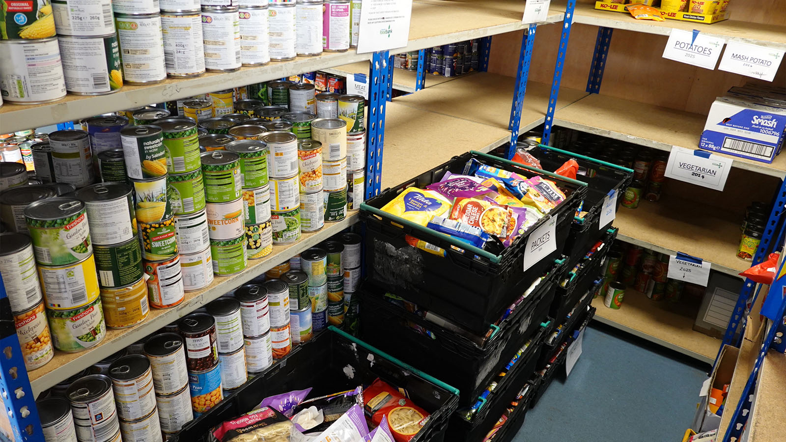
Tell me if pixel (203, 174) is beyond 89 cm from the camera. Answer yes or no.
yes
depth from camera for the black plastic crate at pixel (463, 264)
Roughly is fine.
About 139 cm from the camera.
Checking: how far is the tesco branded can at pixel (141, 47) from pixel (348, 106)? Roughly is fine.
Roughly 53 cm in a straight line.
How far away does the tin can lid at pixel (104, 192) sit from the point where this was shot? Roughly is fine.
It's roughly 102 cm from the lens.
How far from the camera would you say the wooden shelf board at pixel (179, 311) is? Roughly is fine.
It's about 114 cm away.
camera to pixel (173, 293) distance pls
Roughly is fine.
Estimated at 113 cm.
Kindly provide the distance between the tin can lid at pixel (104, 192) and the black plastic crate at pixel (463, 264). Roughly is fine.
Roughly 70 cm.
